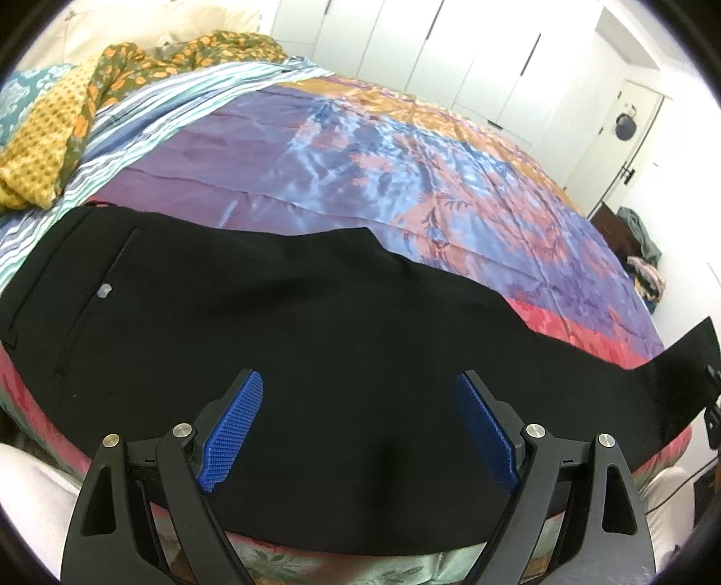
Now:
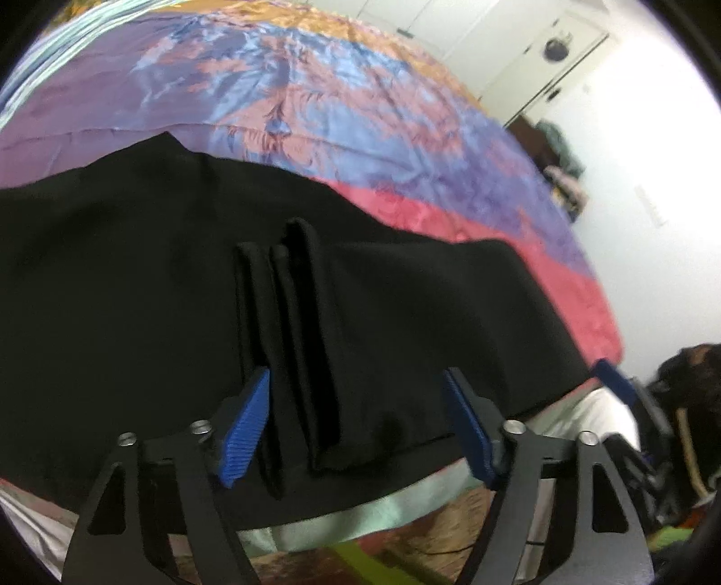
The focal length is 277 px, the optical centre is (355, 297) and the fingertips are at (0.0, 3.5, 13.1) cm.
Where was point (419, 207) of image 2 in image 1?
[544, 313]
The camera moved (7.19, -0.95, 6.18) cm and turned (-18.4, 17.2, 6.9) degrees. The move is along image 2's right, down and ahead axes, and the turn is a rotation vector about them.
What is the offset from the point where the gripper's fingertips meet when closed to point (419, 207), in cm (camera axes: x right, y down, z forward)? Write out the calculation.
Match in image 1: (544, 313)
Lens distortion: too large to triangulate
Estimated depth ≈ 28.3 cm
Right of the camera ≈ 6.9 cm
Down from the camera ≈ -9.7 cm
Offset = (right, down, depth) - fingertips = (6.9, -9.7, 28.3) - (0.0, 3.5, 13.1) = (6.9, -13.2, 15.2) cm
Would the fingertips close on that exact spot? no
